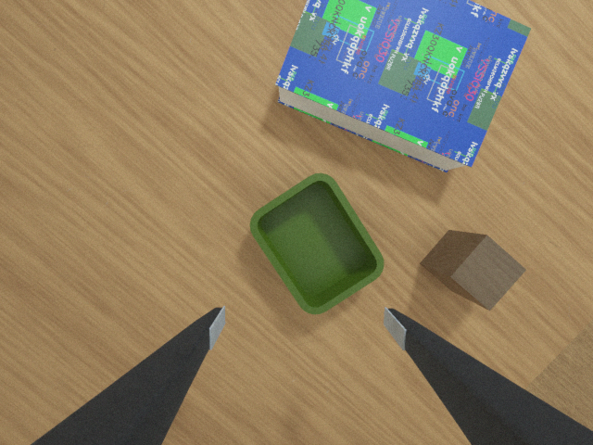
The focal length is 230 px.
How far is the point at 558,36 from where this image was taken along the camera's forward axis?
0.219m

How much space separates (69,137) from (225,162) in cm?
14.8

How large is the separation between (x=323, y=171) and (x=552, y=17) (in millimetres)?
264

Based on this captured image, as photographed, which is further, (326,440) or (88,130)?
(326,440)

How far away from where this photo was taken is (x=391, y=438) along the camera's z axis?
0.788ft

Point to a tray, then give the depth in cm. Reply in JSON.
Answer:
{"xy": [317, 244], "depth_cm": 22.3}

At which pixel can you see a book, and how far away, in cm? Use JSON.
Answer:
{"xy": [403, 72], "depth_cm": 18.7}

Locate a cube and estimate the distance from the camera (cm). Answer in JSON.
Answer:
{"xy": [473, 267], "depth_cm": 18.5}

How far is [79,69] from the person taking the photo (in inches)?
8.30

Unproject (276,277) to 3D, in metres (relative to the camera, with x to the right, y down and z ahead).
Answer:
(-0.020, 0.055, 0.227)

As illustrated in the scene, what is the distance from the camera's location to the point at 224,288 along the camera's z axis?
0.226 metres

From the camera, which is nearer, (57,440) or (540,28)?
(57,440)

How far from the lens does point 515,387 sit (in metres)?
0.071

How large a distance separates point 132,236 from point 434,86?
0.303 metres

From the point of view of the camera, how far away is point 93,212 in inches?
8.62

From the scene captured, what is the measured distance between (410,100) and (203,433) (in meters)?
0.375

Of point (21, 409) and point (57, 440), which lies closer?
point (57, 440)

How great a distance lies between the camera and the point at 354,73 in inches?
7.33

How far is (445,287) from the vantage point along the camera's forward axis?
23.1 centimetres

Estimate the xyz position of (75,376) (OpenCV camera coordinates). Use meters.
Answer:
(-0.222, 0.155, 0.228)
